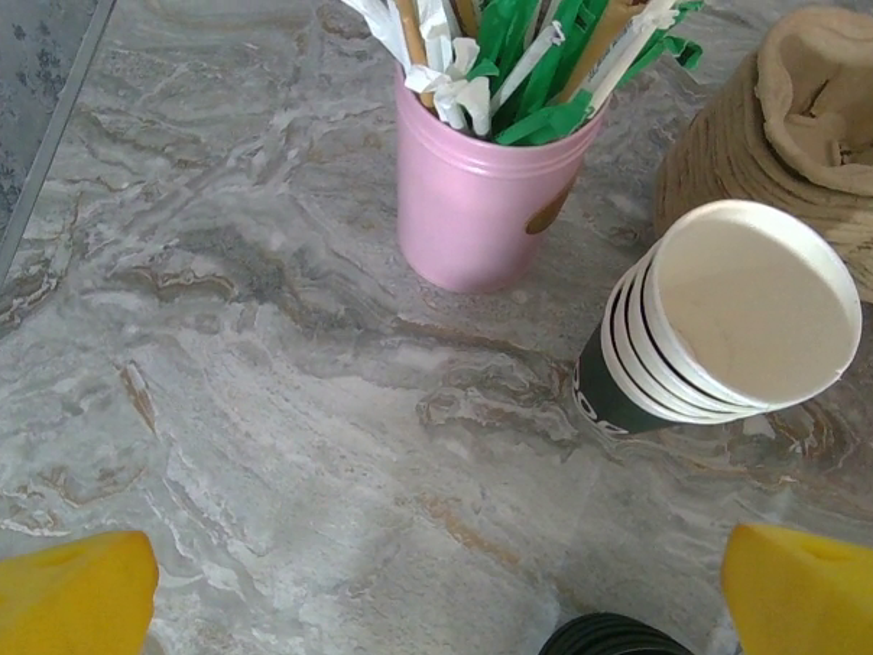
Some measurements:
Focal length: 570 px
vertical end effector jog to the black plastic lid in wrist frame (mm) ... down: 170
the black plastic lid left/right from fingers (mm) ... right: 79
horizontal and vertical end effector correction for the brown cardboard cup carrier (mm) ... right: 164; up: 46
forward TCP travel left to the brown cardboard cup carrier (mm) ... 210
